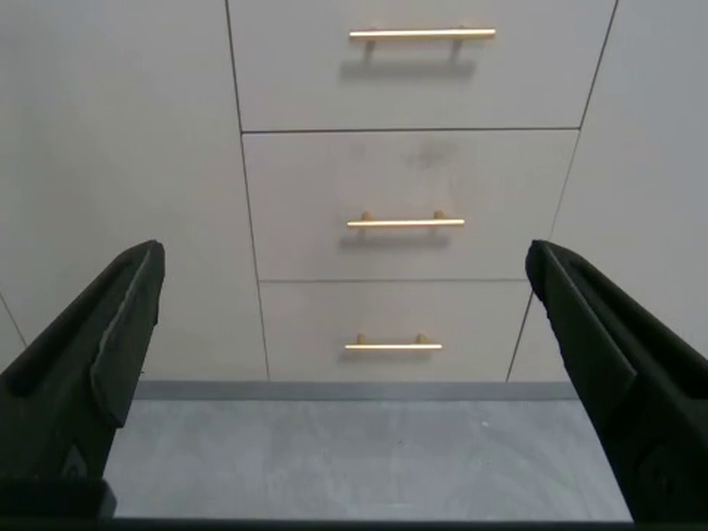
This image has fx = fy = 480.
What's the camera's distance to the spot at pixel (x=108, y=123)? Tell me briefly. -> The spot at pixel (x=108, y=123) has a depth from the camera of 58.9 centimeters.
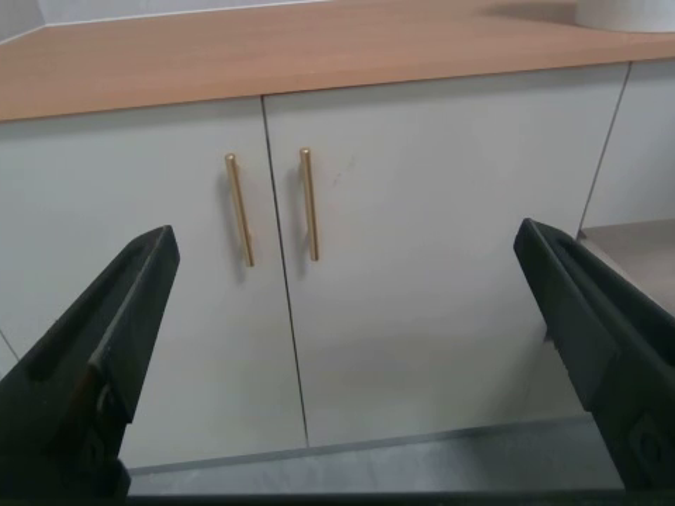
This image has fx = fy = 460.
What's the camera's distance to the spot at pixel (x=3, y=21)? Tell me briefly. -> The spot at pixel (x=3, y=21) has a depth from the camera of 75.7 centimeters.
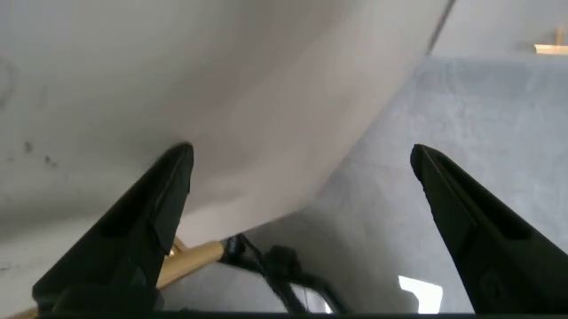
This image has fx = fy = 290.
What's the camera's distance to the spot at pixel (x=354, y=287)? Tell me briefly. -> The spot at pixel (x=354, y=287) has a depth from the camera of 70.1 centimeters.
